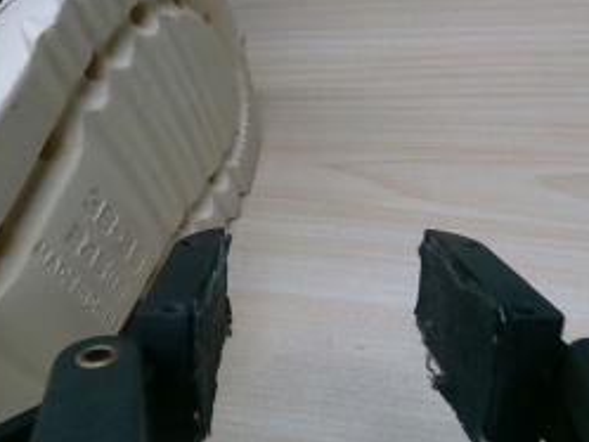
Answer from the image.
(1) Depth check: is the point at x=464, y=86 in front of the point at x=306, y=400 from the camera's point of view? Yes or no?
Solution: No
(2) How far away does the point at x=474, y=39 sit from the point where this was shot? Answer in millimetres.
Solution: 284 mm
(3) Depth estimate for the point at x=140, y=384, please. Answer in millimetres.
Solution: 63 mm
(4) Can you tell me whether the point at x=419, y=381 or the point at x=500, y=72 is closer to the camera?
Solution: The point at x=419, y=381
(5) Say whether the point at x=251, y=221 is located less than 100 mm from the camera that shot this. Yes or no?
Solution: No
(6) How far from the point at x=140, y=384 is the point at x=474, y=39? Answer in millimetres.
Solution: 277 mm
